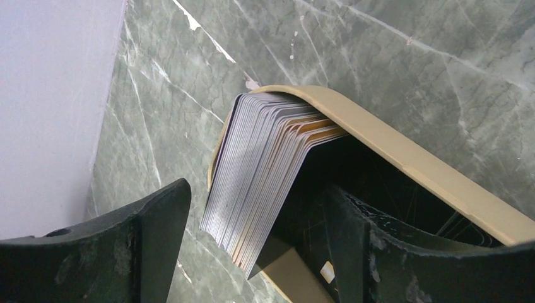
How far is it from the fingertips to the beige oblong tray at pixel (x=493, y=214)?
10 cm
